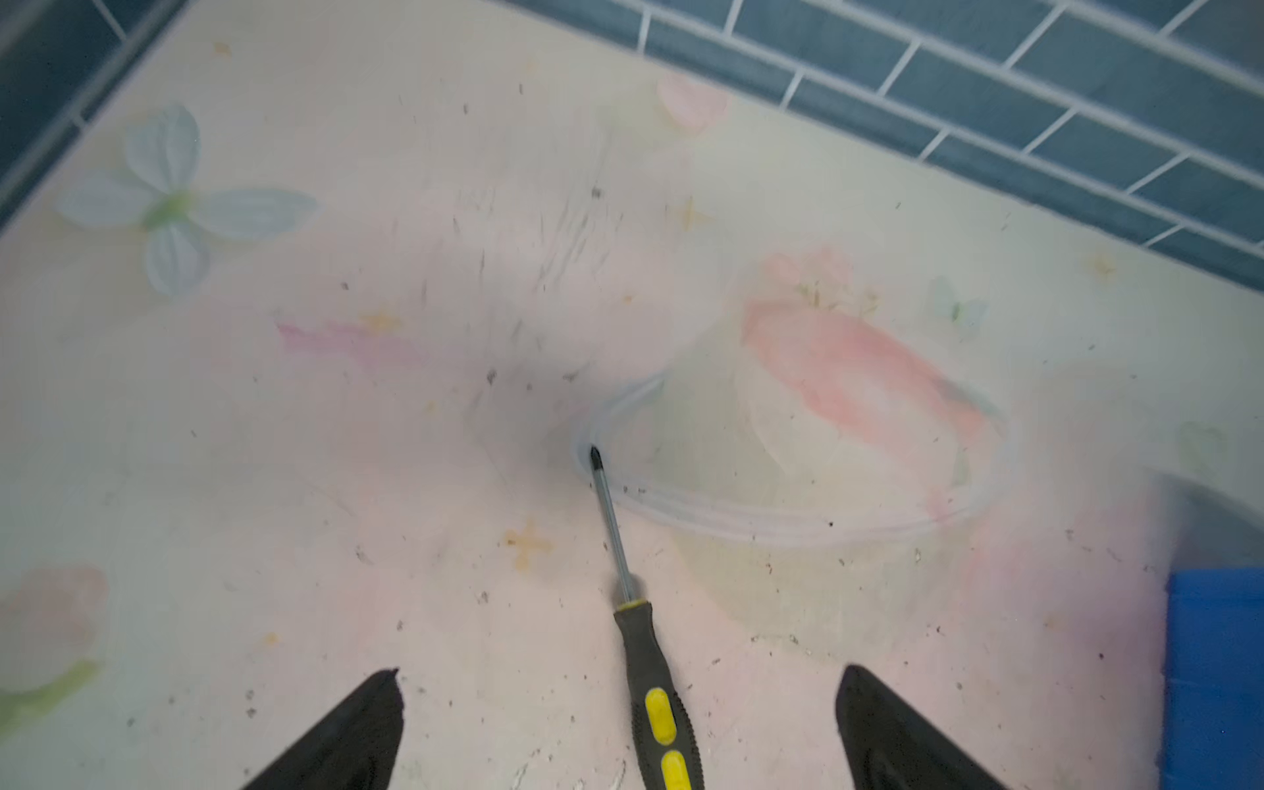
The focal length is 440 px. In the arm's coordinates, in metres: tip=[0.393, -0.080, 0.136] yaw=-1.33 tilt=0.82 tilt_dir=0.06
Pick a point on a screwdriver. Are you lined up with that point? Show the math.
Screwdriver: at (660, 718)
Spot straight below the gripper: (564, 632)
Gap right in the image ≈ 0.040 m
Gap up in the image ≈ -0.030 m
Image right, in the arm's axes = (cos(yaw), sin(yaw)) = (cos(-1.33), sin(-1.33)) = (0.238, -0.971)
Image up, in the arm's axes = (-sin(yaw), cos(yaw)) = (0.971, 0.238)
Move = gap right · image right + gap up · image up = 0.040 · (0.238, -0.971) + (-0.030) · (0.971, 0.238) = (-0.020, -0.046) m
Goal = tip + move = (0.393, -0.080) + (-0.020, -0.046) = (0.373, -0.126) m
Length of the move = √((-0.020)² + (-0.046)²) = 0.050 m
Lined up (within 0.02 m)? 0.050 ≥ 0.02, so no
